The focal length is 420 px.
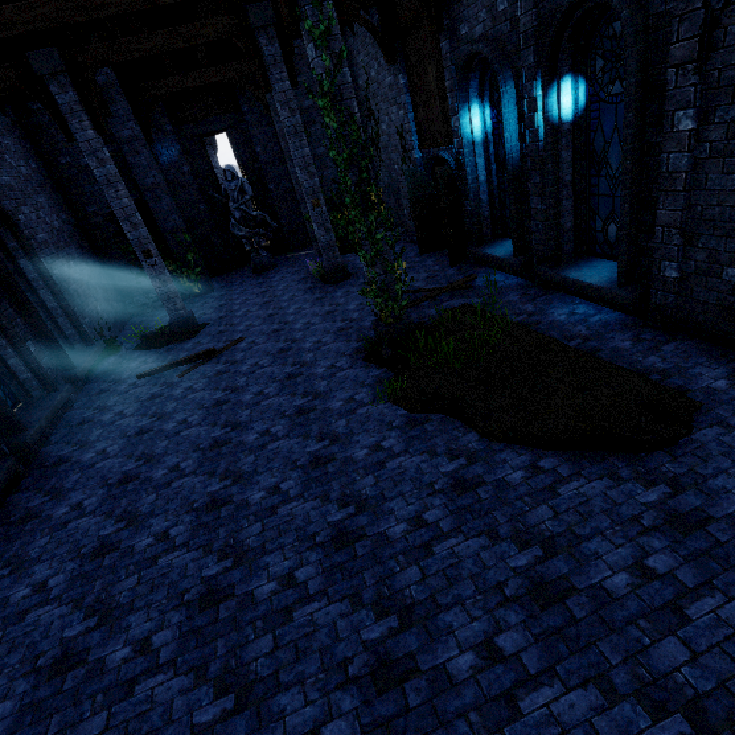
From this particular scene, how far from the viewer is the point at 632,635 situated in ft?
10.2

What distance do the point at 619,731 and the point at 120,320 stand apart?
56.8 ft

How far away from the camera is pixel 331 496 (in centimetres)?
532

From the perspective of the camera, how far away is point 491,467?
5030 millimetres

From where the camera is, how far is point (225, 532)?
526 centimetres

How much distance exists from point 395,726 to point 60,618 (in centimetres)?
404

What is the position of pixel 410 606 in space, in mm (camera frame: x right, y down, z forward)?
(397, 2195, 3792)

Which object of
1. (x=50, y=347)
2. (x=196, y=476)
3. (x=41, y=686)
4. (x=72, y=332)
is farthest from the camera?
(x=72, y=332)

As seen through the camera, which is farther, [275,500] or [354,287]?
[354,287]

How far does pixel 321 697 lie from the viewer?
333 cm

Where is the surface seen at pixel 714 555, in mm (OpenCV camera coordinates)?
(2967, 1614, 3456)

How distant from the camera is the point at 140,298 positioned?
16755 millimetres

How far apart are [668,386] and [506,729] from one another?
459 cm

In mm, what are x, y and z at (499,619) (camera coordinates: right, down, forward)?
(1120, 2146, 3482)

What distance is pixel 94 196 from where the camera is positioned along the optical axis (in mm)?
15249

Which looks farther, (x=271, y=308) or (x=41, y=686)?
(x=271, y=308)

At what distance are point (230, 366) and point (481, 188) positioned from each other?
7.40 metres

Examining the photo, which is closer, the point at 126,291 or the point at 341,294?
the point at 341,294

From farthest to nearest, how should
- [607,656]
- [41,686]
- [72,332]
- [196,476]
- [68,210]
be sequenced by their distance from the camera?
[68,210]
[72,332]
[196,476]
[41,686]
[607,656]

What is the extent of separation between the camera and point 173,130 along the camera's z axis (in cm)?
1755

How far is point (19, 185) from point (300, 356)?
987cm

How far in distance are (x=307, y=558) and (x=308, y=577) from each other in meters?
0.24

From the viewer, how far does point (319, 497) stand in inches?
211
